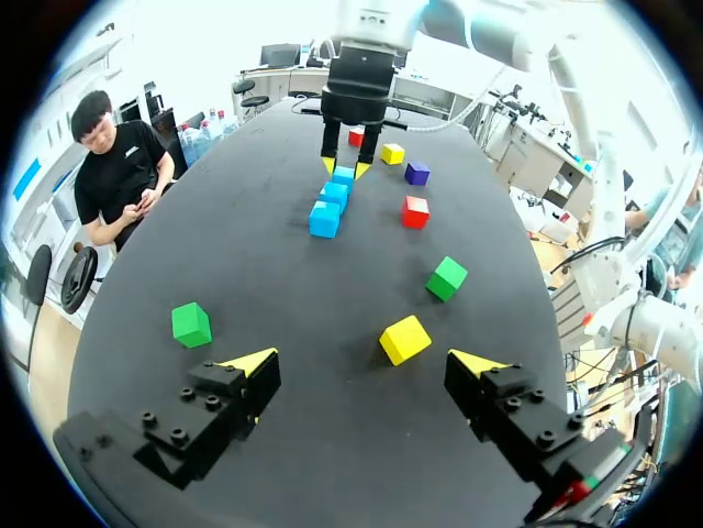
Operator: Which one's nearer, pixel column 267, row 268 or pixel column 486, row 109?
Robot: pixel column 267, row 268
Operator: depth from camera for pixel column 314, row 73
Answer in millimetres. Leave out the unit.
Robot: 1743
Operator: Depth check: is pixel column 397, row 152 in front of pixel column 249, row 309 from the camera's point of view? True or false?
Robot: false
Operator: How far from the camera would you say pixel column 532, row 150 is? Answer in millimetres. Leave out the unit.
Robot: 1313
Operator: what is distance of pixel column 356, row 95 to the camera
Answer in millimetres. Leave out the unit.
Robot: 178
